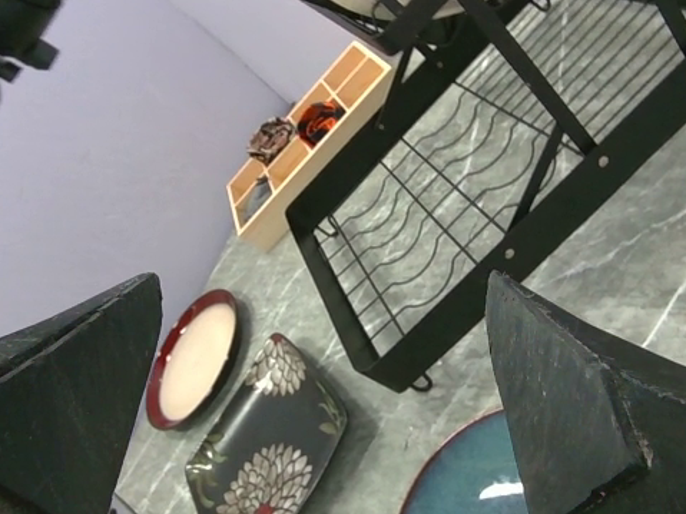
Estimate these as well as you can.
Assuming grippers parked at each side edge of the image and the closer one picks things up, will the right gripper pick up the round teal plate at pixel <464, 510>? Yes.
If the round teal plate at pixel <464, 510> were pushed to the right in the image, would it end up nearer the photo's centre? No.
